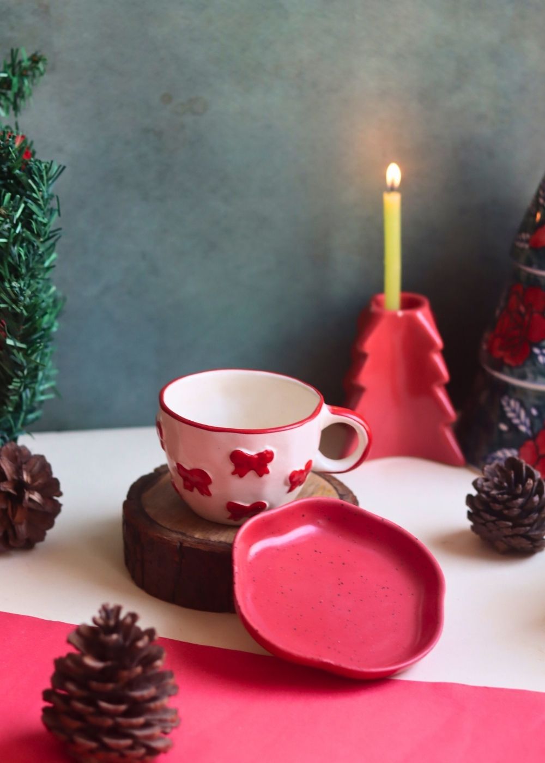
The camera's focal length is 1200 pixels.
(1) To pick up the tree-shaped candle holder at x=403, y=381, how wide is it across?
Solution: 6.9 centimeters
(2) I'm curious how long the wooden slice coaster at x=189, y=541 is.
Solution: 12.7 centimeters
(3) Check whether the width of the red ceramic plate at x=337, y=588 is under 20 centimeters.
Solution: yep
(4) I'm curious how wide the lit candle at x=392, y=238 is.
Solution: 1.1 centimeters
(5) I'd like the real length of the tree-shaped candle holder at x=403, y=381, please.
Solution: 11.1 centimeters
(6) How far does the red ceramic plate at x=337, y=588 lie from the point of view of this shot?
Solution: 62.6 centimeters
